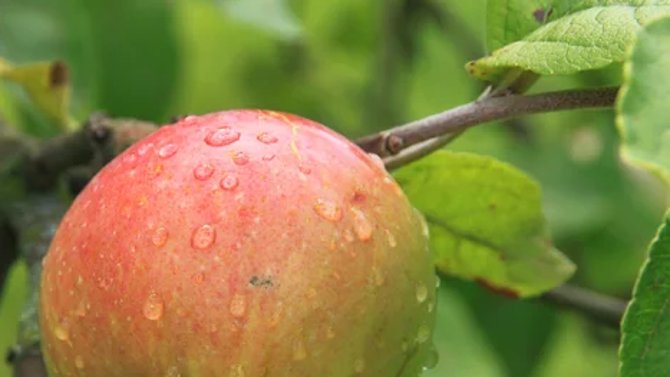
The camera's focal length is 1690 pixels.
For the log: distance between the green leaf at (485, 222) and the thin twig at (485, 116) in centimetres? 4.4
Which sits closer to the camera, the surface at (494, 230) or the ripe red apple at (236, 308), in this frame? ripe red apple at (236, 308)
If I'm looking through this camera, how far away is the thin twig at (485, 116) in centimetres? 31.1
